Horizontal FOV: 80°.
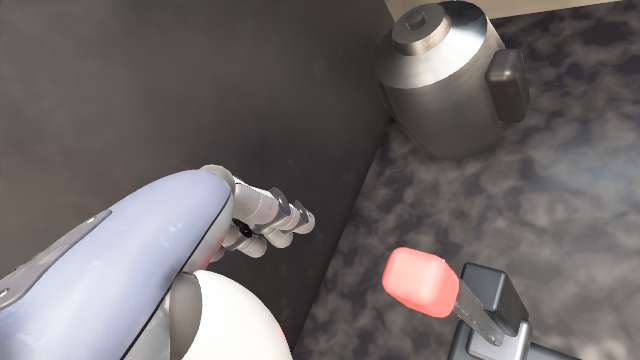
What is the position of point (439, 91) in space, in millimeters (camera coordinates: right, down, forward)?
(174, -129, 551)

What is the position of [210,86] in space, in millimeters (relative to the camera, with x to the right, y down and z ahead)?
(-140, -119, 483)

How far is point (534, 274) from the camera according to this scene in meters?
0.54

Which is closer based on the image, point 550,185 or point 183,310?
point 183,310

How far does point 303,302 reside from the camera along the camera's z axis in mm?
679

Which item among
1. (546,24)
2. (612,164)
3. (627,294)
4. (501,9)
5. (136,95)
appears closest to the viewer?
(136,95)

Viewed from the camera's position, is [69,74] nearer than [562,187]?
Yes

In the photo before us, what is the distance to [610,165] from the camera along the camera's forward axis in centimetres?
55.3

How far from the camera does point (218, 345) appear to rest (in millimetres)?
91

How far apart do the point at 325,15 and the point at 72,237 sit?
61.3cm

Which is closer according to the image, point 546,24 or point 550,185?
point 550,185

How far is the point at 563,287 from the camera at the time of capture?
50.9cm

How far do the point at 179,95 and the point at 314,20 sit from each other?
27.4 centimetres

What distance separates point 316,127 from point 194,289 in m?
0.57

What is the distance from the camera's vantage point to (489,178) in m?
0.64

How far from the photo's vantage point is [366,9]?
713mm

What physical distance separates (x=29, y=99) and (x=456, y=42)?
1.684 feet

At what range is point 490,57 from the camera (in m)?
0.55

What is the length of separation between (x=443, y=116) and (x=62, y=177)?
1.633 ft

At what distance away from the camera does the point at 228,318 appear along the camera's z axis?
0.09 metres

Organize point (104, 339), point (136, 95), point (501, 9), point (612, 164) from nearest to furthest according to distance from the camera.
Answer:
point (104, 339), point (136, 95), point (612, 164), point (501, 9)

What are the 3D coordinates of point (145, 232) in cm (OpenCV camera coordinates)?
(-4.3, 1.3, 9.4)

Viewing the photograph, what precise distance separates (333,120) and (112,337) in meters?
0.63
